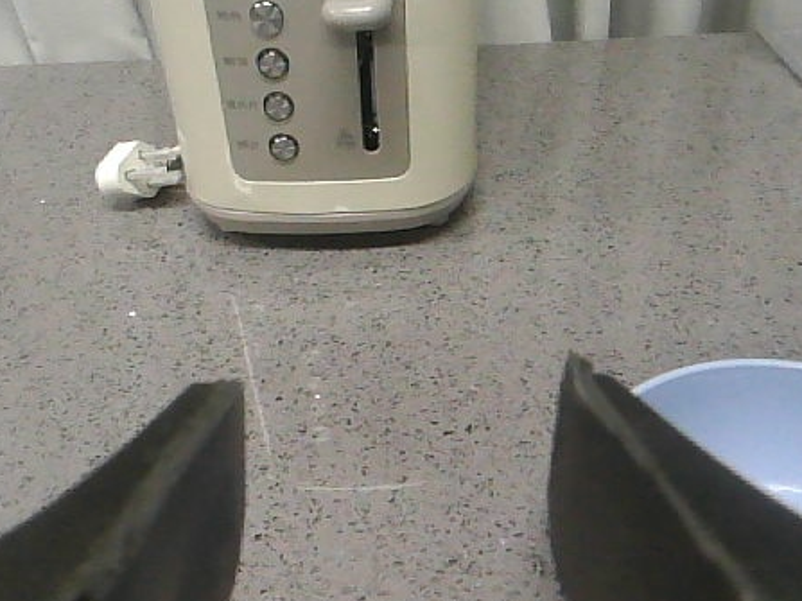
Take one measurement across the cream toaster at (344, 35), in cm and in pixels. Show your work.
Real span ≈ 14.0 cm
Endpoints: (155, 35), (474, 35)
Apparent span = 474 − 155 = 319 px
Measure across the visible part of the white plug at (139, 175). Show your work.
Real span ≈ 2.9 cm
Endpoints: (139, 142), (139, 196)
Apparent span = 196 − 142 = 54 px
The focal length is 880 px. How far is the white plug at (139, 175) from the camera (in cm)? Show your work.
Distance from the camera = focal length × real span / apparent span = 880 × 2.9 / 54 = 47.3 cm
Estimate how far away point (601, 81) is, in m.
0.584
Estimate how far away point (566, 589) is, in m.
0.110
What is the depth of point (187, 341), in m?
0.390
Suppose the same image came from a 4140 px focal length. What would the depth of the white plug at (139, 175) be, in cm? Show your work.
Distance from the camera = focal length × real span / apparent span = 4140 × 2.9 / 54 = 222.3 cm
